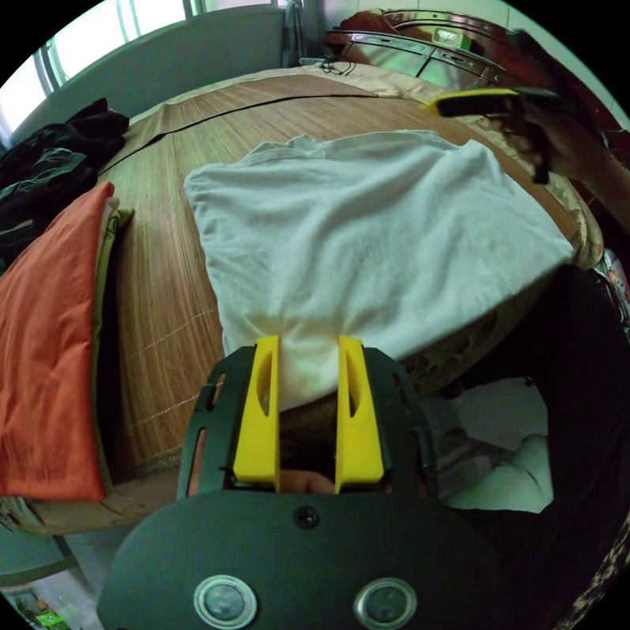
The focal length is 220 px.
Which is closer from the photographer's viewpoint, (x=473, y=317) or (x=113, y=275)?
(x=473, y=317)

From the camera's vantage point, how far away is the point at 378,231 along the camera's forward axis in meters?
0.279

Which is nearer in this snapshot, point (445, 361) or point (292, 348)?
point (292, 348)

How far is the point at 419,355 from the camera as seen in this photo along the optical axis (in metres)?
0.219

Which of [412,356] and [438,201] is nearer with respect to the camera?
[412,356]

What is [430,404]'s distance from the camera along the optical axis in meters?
0.802

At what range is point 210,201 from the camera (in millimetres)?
275

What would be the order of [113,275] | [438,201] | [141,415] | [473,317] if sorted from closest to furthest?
[141,415], [473,317], [113,275], [438,201]

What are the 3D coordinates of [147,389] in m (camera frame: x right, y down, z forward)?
(-0.183, 0.075, 0.190)

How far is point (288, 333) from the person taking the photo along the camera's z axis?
208 millimetres

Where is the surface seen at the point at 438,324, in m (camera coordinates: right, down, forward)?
(0.129, 0.007, 0.215)

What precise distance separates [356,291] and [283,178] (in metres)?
0.236

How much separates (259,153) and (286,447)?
1.528 ft

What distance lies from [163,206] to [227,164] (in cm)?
15.1

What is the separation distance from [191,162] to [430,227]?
0.485m

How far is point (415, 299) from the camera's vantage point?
232 millimetres

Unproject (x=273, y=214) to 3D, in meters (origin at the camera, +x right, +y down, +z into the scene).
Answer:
(-0.054, -0.135, 0.281)

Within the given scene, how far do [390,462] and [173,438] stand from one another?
8.33 inches

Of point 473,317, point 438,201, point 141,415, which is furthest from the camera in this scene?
point 438,201

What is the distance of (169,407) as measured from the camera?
18.3cm

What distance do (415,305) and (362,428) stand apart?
0.189m

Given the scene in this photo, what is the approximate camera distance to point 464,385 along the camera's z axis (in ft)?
2.347

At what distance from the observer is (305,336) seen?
20.8 cm
